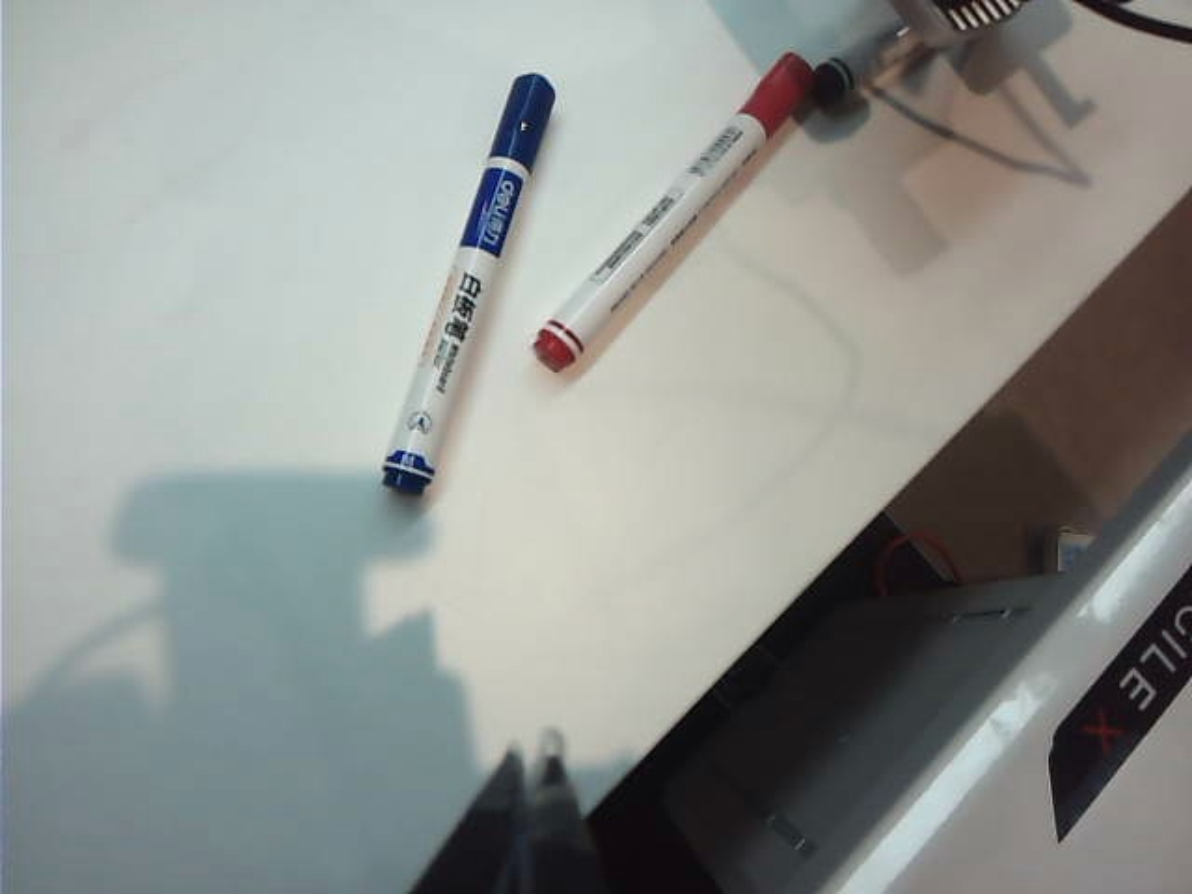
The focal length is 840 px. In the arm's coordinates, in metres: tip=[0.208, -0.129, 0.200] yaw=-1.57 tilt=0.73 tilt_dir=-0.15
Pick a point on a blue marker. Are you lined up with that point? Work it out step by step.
Blue marker: pixel (468, 287)
Spot straight below the gripper: (501, 685)
Error right in the picture ≈ -0.017 m
Error up in the picture ≈ 0.123 m
Picture right, in the arm's axes = (cos(yaw), sin(yaw)) = (cos(-1.57), sin(-1.57)) = (0.001, -1.000)
Picture up, in the arm's axes = (-sin(yaw), cos(yaw)) = (1.000, 0.001)
Move = error right × picture right + error up × picture up = -0.017 × (0.001, -1.000) + 0.123 × (1.000, 0.001) = (0.123, 0.017) m
Target = tip + move = (0.208, -0.129) + (0.123, 0.017) = (0.331, -0.112) m
Distance to move = √(0.123² + 0.017²) = 0.124 m
Lined up (within 0.02 m)? 0.124 ≥ 0.02, so no
